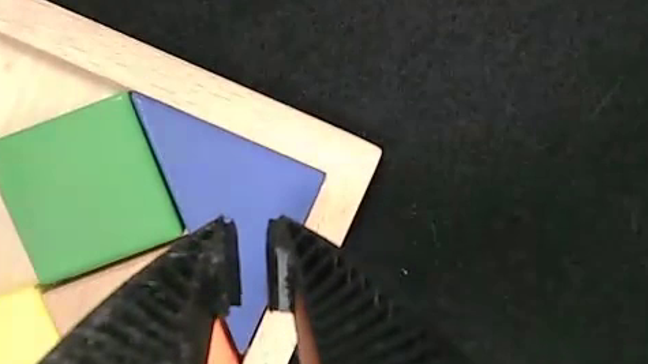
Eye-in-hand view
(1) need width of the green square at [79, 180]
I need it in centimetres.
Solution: 3.5
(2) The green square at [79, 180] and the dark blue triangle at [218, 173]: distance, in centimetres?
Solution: 3.2
